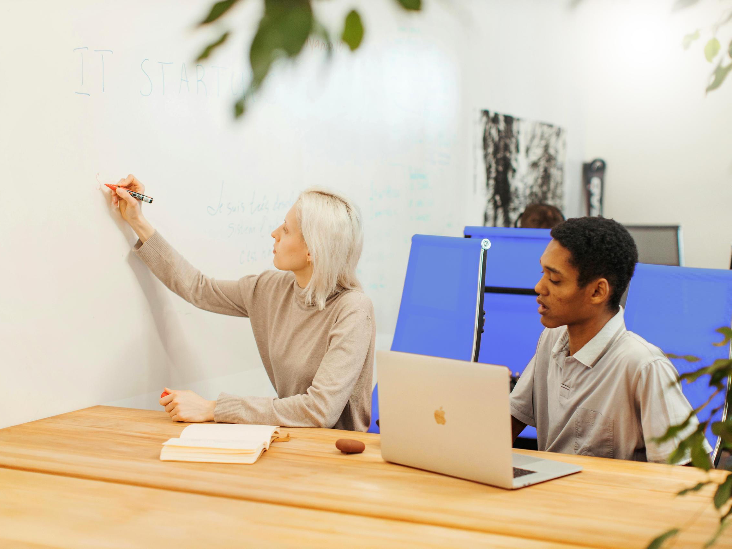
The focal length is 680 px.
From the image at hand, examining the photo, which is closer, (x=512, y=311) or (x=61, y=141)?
(x=61, y=141)

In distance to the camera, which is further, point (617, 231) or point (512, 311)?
point (512, 311)

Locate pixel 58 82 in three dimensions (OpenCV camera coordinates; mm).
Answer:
(-771, -481, 1723)

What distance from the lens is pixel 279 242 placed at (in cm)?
193

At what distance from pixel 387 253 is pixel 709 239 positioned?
12.1 ft

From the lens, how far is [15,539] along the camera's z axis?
1.02 m

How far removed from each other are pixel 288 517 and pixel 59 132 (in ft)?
3.88

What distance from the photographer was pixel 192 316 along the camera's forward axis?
2254 millimetres

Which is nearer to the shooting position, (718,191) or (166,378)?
(166,378)

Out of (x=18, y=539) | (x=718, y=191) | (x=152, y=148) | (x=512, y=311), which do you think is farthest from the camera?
(x=718, y=191)

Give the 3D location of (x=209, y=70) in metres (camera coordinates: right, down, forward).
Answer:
(-0.51, -0.67, 2.25)

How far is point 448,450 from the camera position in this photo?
1.28 metres

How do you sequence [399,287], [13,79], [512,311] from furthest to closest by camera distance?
[399,287], [512,311], [13,79]

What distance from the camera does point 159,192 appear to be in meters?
2.05

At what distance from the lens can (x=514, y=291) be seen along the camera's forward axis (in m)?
2.95

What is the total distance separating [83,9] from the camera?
1.78 metres

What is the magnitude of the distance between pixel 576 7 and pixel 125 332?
5.84 feet

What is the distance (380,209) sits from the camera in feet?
11.4

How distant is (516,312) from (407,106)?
132cm

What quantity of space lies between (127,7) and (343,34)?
70.2 inches

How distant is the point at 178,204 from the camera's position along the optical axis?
83.8 inches

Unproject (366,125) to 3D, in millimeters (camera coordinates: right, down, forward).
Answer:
(1, -716, 3270)

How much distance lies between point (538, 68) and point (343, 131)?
278cm
